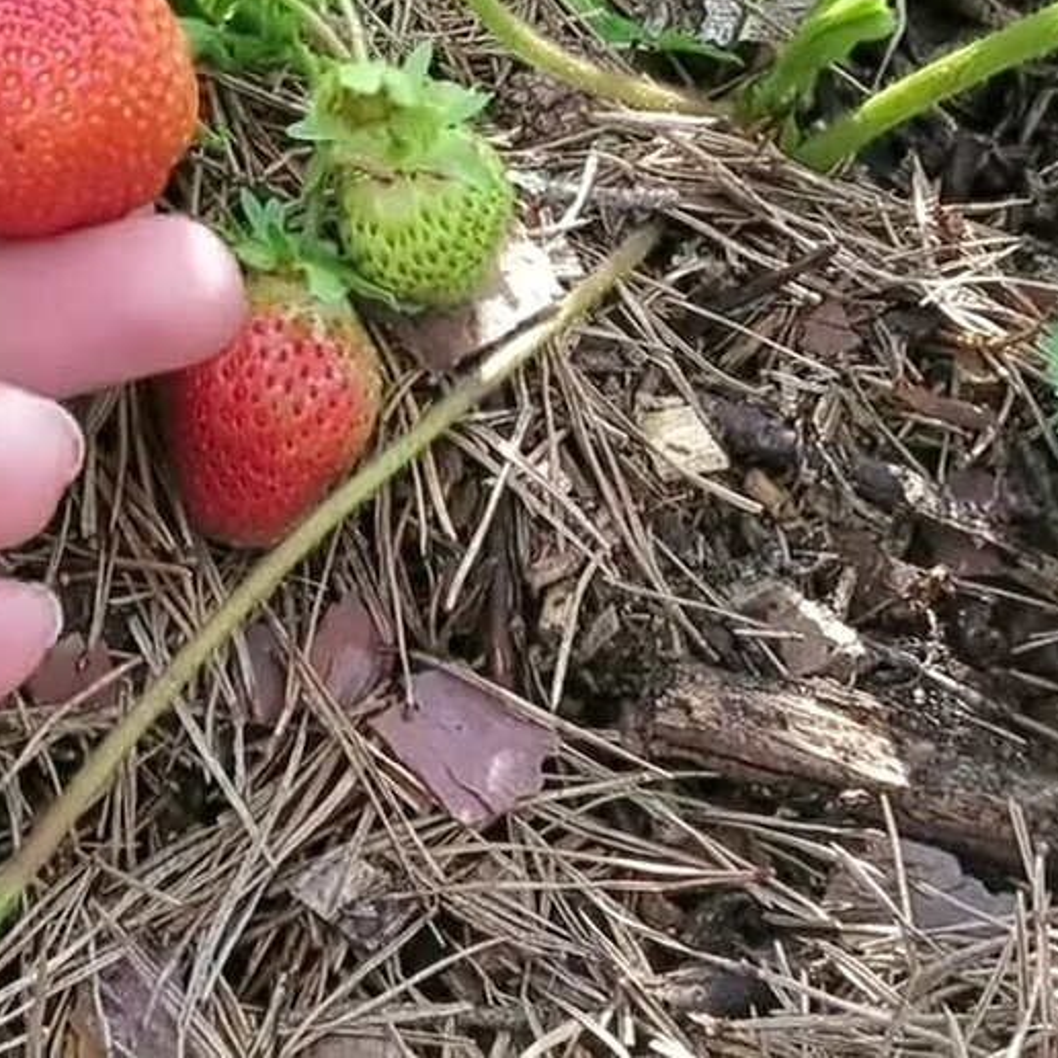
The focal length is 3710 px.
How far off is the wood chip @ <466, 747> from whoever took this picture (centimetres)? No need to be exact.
About 46 cm
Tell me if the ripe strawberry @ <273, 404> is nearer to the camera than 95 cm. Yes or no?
Yes
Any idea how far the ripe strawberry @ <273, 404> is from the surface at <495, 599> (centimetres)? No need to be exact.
About 4 cm
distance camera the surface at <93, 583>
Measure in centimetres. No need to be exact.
About 46 cm
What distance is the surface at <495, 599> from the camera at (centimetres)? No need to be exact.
About 46 cm
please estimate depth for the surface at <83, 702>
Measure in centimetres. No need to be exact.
About 46 cm
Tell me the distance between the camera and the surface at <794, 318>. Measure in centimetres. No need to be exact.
About 48 cm
